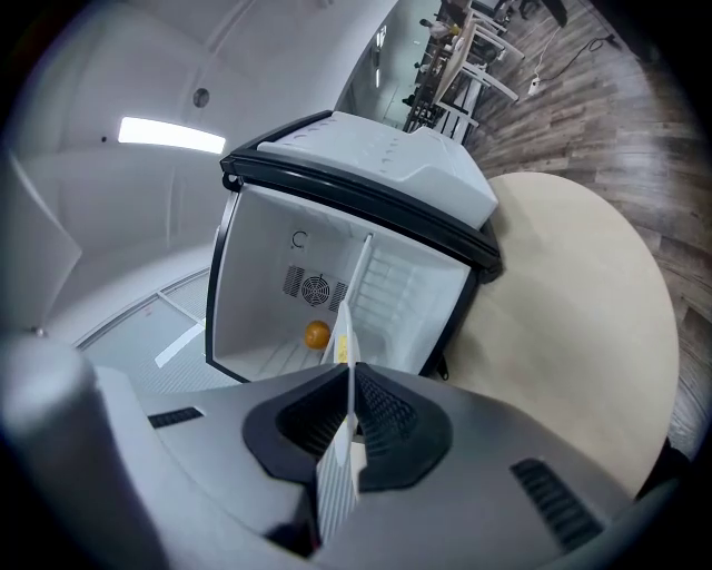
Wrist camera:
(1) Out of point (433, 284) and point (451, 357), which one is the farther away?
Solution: It's point (433, 284).
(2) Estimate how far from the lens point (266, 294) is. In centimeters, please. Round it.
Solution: Its depth is about 48 cm.
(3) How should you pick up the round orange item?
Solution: Grip it gently around its middle so it doesn't get squashed or roll away.
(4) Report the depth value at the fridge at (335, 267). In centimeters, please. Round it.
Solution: Roughly 47 cm from the viewpoint.
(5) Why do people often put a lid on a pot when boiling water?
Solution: The lid traps heat, so the water boils faster.
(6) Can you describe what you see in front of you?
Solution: A small white fridge with black trim stands open beside a pale round table, with a round orange item inside and a wood-look floor with white chairs in the background.
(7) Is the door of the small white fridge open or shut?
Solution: Wide open
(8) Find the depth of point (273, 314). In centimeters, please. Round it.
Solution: About 49 cm from the camera.
